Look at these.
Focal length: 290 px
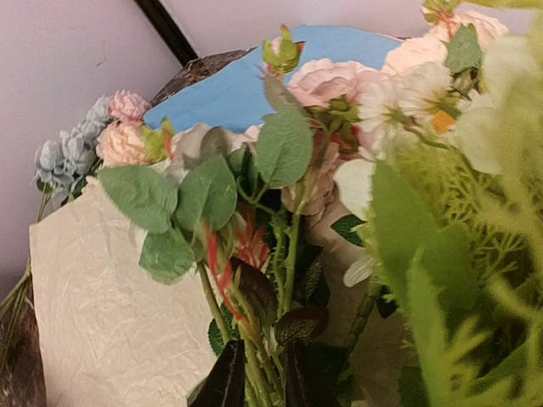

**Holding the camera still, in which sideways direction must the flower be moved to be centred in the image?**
right

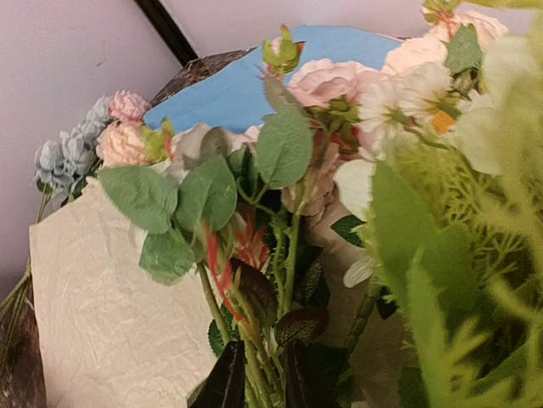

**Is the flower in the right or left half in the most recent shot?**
left

